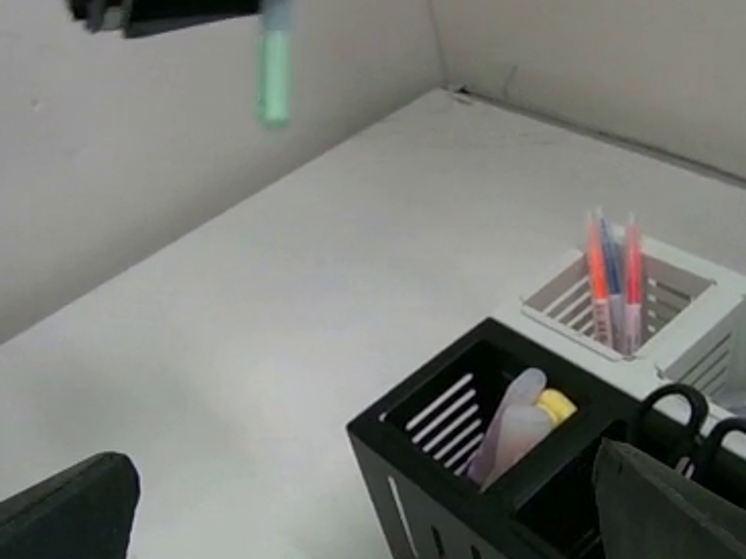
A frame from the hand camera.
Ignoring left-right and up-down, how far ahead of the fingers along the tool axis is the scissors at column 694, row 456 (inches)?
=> about 4.3 in
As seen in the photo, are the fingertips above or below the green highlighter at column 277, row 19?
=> below
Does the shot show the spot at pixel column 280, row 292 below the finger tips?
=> no
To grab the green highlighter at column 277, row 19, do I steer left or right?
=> left
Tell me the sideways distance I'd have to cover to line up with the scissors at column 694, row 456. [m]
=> 0.136 m right
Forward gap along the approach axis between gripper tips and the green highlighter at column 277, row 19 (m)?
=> about 0.297 m
